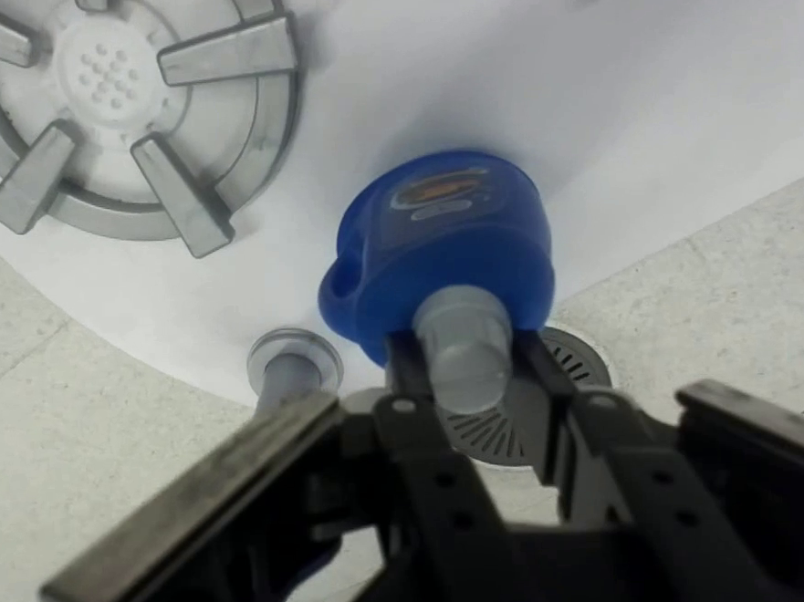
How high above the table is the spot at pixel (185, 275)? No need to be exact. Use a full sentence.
The spot at pixel (185, 275) is 0 cm above the table.
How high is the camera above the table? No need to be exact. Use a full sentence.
The camera is 24 cm above the table.
